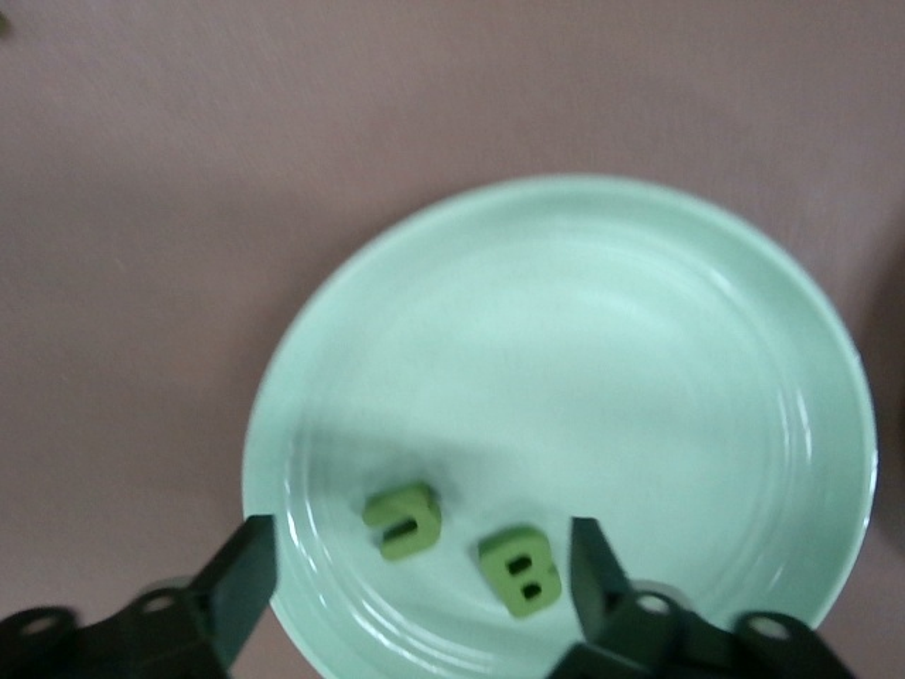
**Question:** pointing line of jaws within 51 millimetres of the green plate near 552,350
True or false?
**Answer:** False.

